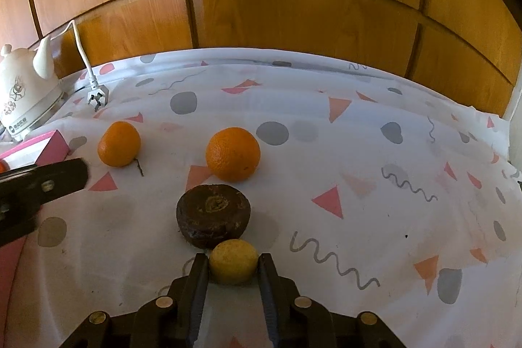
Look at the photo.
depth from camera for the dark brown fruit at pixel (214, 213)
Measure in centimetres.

~12.5cm

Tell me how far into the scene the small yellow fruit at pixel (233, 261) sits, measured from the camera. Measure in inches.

~4.2in

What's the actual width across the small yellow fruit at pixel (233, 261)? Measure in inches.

~1.0in

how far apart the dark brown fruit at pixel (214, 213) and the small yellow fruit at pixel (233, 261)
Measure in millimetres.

~30mm

